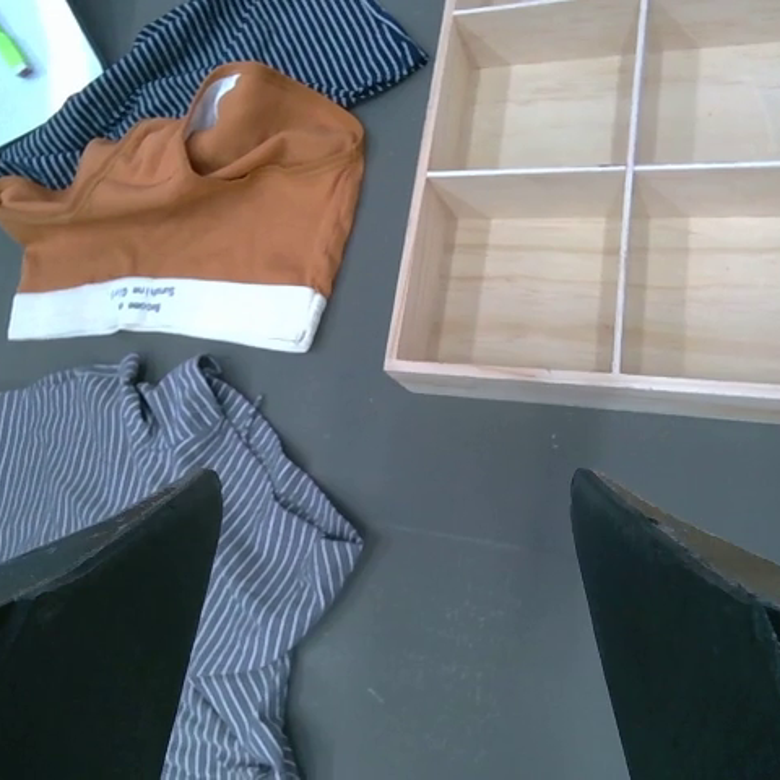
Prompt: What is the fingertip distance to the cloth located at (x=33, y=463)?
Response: 0.401 meters

